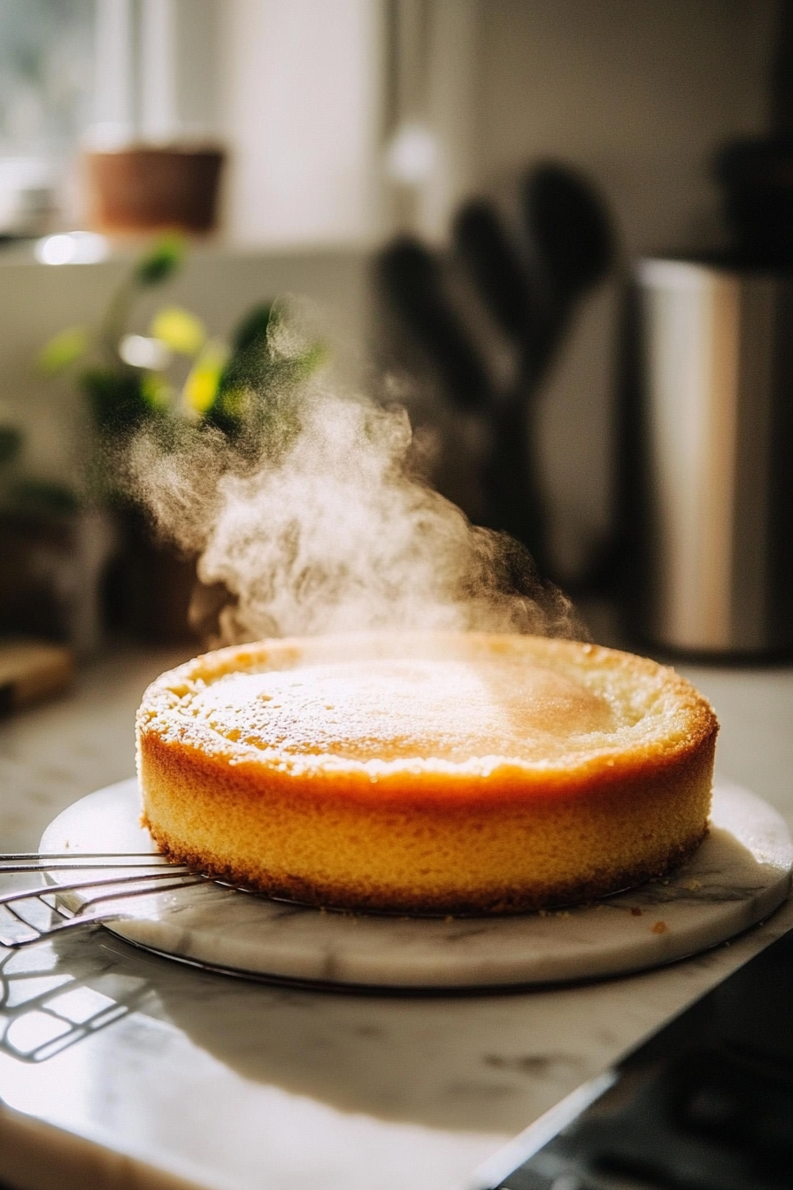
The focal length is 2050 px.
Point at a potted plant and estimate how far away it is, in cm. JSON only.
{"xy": [168, 414], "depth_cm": 124.3}
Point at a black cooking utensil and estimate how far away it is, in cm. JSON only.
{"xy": [563, 250], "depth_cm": 143.8}
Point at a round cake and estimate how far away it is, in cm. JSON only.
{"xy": [427, 771], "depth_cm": 84.1}
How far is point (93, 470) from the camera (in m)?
1.306
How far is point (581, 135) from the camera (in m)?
1.432
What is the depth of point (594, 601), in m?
1.464
